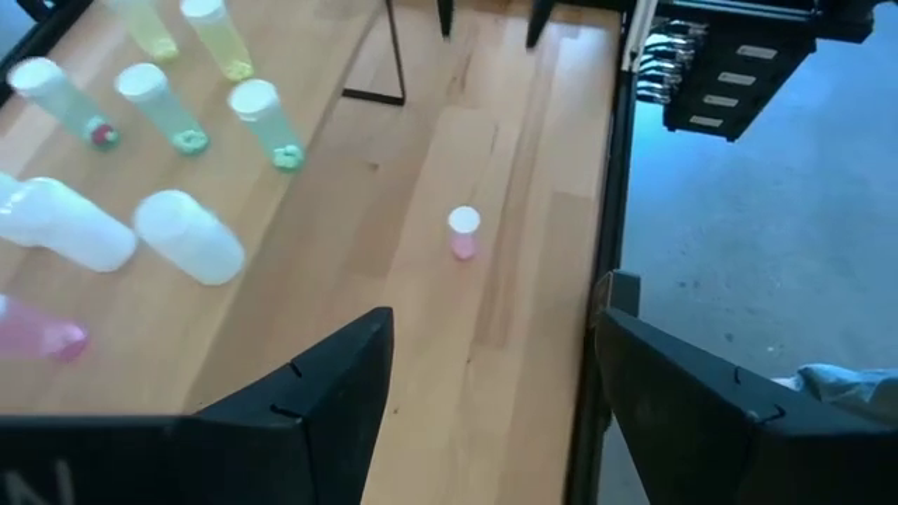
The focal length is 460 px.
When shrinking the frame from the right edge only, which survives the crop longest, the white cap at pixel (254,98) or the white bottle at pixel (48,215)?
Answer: The white bottle
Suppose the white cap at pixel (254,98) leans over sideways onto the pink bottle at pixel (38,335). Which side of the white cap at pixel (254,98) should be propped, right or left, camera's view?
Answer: Left
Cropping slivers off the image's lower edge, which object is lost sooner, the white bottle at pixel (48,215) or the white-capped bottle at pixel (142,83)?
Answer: The white bottle
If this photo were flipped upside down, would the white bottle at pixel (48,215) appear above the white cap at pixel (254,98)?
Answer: Yes
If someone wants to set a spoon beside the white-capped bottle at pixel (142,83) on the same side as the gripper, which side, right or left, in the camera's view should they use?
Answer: Right
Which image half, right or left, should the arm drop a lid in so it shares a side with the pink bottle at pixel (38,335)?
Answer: Left
